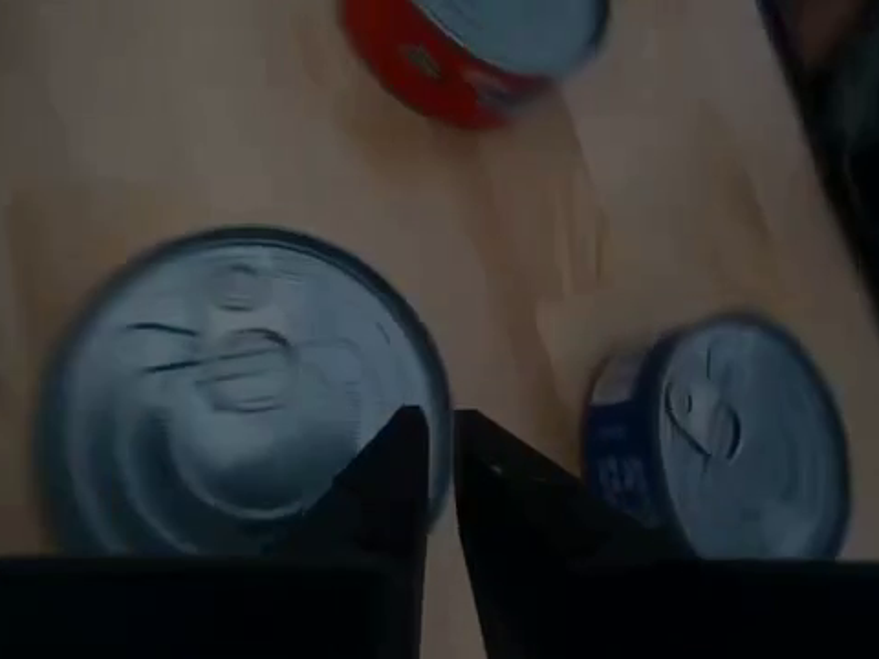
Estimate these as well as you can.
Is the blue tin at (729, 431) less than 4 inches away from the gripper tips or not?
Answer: no
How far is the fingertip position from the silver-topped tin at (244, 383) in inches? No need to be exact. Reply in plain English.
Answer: 2 inches.
